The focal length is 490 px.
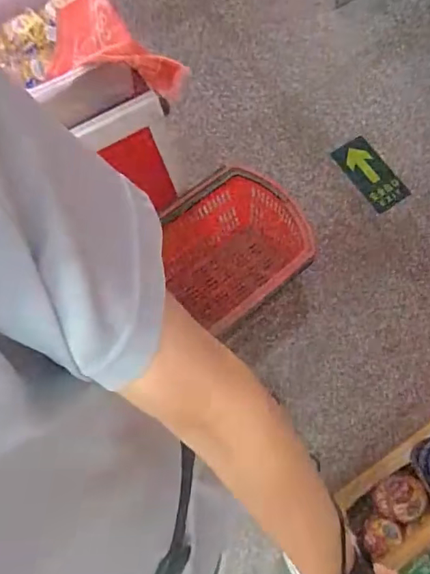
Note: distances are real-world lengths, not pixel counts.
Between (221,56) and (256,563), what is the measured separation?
5.322 feet

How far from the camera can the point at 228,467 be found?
0.357 m

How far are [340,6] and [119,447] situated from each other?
76.46 inches

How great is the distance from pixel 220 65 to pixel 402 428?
1380 mm

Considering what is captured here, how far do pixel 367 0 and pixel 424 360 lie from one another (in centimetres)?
137.1

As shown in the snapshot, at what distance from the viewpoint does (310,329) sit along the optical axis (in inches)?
59.26

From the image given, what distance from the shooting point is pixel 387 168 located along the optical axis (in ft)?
5.233

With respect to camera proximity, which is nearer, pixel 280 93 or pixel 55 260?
pixel 55 260

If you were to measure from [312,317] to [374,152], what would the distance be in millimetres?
638

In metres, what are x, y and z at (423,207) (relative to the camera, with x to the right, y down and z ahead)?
(0.716, -0.272, 1.554)

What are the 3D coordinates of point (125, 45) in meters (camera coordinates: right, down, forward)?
(-0.147, -0.410, 0.822)

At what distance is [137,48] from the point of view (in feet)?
2.694

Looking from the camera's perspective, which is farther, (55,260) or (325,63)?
(325,63)

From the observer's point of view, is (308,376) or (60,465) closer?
(60,465)

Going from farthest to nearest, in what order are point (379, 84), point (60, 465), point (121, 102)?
point (379, 84) > point (121, 102) > point (60, 465)

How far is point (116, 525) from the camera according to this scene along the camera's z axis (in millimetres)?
360

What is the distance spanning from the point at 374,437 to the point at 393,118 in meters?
1.094

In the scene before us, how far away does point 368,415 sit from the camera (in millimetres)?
1393

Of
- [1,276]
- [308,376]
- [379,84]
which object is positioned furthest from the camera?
[379,84]

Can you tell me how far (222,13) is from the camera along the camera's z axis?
202.1 centimetres

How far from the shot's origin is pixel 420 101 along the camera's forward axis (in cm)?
163.7

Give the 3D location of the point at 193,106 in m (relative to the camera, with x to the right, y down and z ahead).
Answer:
(-0.070, -0.649, 1.715)

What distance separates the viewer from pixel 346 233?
62.49 inches
